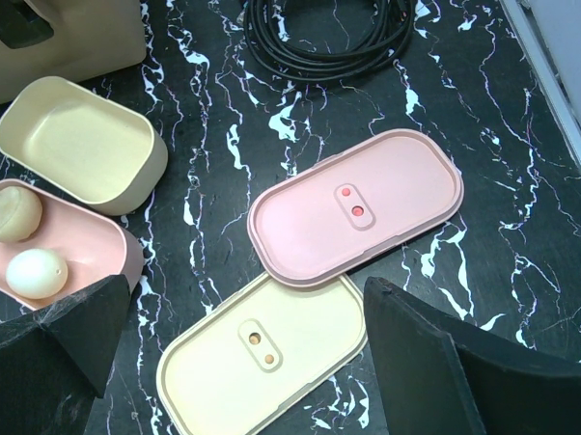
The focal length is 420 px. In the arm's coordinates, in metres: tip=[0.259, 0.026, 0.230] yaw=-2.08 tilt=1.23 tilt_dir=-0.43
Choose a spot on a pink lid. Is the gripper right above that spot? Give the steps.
Pink lid: at (378, 193)
Spot straight below the gripper: (313, 341)
Offset right in the image ≈ 0.065 m
Offset up in the image ≈ 0.125 m
Image right, in the arm's axes = (cos(yaw), sin(yaw)) = (cos(-2.08), sin(-2.08)) = (-0.487, -0.873)
Image up, in the arm's axes = (-sin(yaw), cos(yaw)) = (0.873, -0.487)
Move = offset right × image right + offset up × image up = 0.065 × (-0.487, -0.873) + 0.125 × (0.873, -0.487) = (0.077, -0.118) m
New position = tip + move = (0.259, 0.026) + (0.077, -0.118) = (0.336, -0.092) m
Length of the move = √(0.077² + (-0.118)²) = 0.141 m
Lined up (within 0.02 m)? 0.141 ≥ 0.02, so no
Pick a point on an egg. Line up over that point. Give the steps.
Egg: at (37, 267)
Spot straight below the gripper: (313, 341)
Offset right in the image ≈ -0.241 m
Offset up in the image ≈ 0.068 m
Image right, in the arm's axes = (cos(yaw), sin(yaw)) = (cos(-2.08), sin(-2.08)) = (-0.487, -0.873)
Image up, in the arm's axes = (-sin(yaw), cos(yaw)) = (0.873, -0.487)
Move = offset right × image right + offset up × image up = -0.241 × (-0.487, -0.873) + 0.068 × (0.873, -0.487) = (0.177, 0.177) m
New position = tip + move = (0.259, 0.026) + (0.177, 0.177) = (0.436, 0.203) m
Length of the move = √(0.177² + 0.177²) = 0.250 m
Lined up before moving (within 0.02 m)? 0.250 ≥ 0.02, so no
